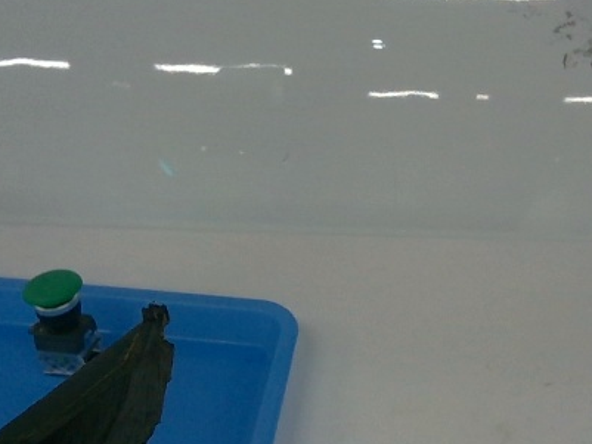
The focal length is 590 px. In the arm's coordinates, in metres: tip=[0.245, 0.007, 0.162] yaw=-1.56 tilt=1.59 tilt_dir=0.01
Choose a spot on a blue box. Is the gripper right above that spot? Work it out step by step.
Blue box: pixel (251, 387)
Where the gripper would land: below the image
Offset right in the image ≈ -0.083 m
Offset up in the image ≈ 0.235 m
Image right, in the arm's axes = (cos(yaw), sin(yaw)) = (cos(-1.56), sin(-1.56)) = (0.011, -1.000)
Image up, in the arm's axes = (-sin(yaw), cos(yaw)) = (1.000, 0.011)
Move = offset right · image right + offset up · image up = -0.083 · (0.011, -1.000) + 0.235 · (1.000, 0.011) = (0.234, 0.086) m
New position = tip + move = (0.245, 0.007) + (0.234, 0.086) = (0.479, 0.093) m
Distance to move = √(0.234² + 0.086²) = 0.249 m
Lined up (within 0.02 m)? 0.249 ≥ 0.02, so no
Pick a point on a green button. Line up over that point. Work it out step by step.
Green button: pixel (55, 289)
Where the gripper would land: below the image
Offset right in the image ≈ -0.213 m
Offset up in the image ≈ 0.240 m
Image right, in the arm's axes = (cos(yaw), sin(yaw)) = (cos(-1.56), sin(-1.56)) = (0.011, -1.000)
Image up, in the arm's axes = (-sin(yaw), cos(yaw)) = (1.000, 0.011)
Move = offset right · image right + offset up · image up = -0.213 · (0.011, -1.000) + 0.240 · (1.000, 0.011) = (0.238, 0.216) m
New position = tip + move = (0.245, 0.007) + (0.238, 0.216) = (0.483, 0.223) m
Distance to move = √(0.238² + 0.216²) = 0.321 m
Lined up before the move (within 0.02 m)? 0.321 ≥ 0.02, so no
